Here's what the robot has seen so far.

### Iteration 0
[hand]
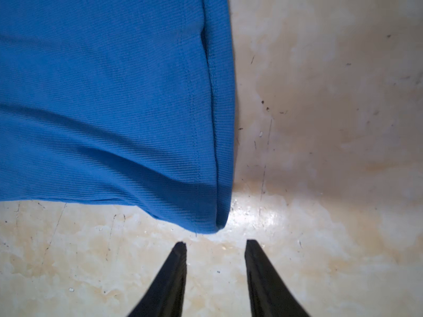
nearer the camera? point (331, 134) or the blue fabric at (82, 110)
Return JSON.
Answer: {"answer": "point (331, 134)"}
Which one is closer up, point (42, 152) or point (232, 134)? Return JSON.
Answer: {"answer": "point (232, 134)"}

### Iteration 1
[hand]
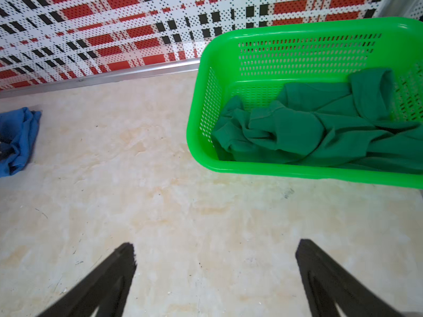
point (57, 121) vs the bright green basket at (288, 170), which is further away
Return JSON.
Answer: {"answer": "point (57, 121)"}
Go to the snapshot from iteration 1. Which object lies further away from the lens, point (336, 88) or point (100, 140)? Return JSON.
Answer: {"answer": "point (100, 140)"}
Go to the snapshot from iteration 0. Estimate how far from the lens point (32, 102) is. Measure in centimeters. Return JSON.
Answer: {"answer_cm": 15.8}

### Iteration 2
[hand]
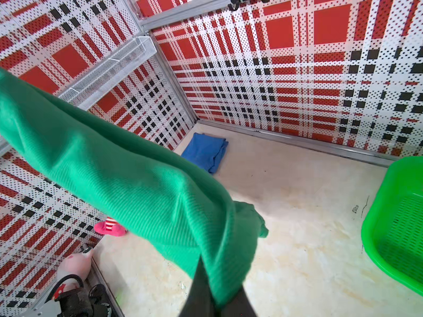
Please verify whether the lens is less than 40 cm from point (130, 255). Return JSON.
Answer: {"answer": false}
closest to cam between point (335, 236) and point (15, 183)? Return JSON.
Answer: {"answer": "point (335, 236)"}

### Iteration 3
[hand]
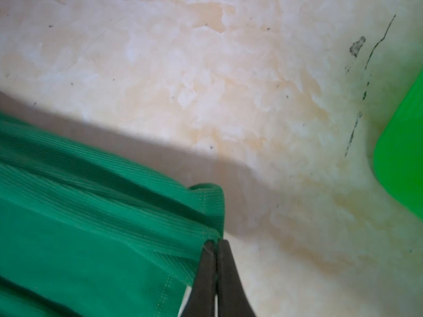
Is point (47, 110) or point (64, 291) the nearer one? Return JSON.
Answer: {"answer": "point (64, 291)"}
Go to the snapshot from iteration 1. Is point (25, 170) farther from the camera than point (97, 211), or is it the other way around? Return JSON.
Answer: {"answer": "point (25, 170)"}
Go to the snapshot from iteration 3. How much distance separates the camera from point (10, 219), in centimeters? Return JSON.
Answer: {"answer_cm": 14.4}
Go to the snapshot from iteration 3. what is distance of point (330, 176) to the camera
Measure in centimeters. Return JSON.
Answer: {"answer_cm": 15.0}
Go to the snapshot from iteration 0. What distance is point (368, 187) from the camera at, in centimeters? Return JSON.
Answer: {"answer_cm": 11.5}
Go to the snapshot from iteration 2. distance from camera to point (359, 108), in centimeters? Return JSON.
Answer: {"answer_cm": 48.0}
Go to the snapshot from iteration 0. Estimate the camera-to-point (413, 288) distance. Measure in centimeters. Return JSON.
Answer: {"answer_cm": 11.9}
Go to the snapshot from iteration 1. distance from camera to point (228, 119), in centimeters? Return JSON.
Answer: {"answer_cm": 32.8}
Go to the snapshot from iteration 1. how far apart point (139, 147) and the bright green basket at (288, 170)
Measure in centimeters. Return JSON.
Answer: {"answer_cm": 32.0}
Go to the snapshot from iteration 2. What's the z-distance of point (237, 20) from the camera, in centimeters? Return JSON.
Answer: {"answer_cm": 48.6}
